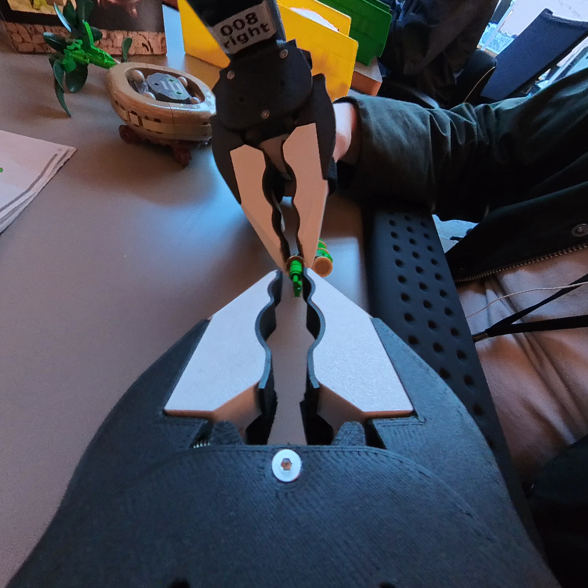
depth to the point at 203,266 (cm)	20.4
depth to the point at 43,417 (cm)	12.6
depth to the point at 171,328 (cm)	16.9
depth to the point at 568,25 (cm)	80.6
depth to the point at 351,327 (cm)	9.1
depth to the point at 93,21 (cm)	30.7
